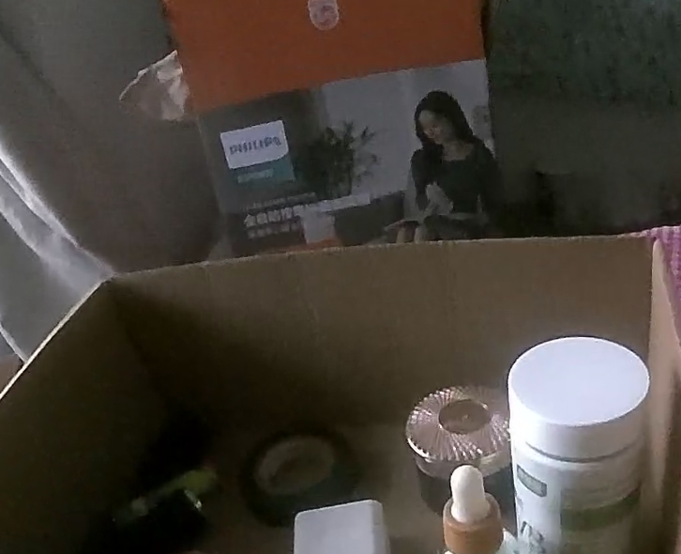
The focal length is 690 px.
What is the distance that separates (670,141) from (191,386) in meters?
1.456

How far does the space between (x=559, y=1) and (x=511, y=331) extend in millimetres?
1346

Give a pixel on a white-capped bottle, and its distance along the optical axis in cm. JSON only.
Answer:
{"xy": [582, 464], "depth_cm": 21.6}

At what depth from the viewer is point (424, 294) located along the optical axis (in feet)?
1.148

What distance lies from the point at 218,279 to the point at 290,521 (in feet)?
0.437

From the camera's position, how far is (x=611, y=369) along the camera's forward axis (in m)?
0.229

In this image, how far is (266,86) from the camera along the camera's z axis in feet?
3.238

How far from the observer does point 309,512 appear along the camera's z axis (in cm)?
30.9

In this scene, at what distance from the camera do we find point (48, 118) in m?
1.172

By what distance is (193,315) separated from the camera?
39.1 centimetres

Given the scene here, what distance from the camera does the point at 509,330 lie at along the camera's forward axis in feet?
1.133

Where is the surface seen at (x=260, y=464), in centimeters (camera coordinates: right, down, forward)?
(-4.5, 9.9, 36.7)

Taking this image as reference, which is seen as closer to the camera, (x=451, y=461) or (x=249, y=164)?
(x=451, y=461)

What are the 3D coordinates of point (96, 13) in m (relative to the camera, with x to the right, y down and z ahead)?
(-0.514, -0.555, 1.320)

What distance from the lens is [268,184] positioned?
1.069 metres

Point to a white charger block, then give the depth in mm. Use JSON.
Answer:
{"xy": [340, 553], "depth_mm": 283}

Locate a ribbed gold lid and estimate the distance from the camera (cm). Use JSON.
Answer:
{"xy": [460, 437], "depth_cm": 30.8}

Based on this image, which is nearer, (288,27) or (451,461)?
(451,461)

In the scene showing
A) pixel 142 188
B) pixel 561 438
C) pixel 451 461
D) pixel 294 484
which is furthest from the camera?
pixel 142 188

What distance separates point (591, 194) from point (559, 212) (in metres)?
0.091
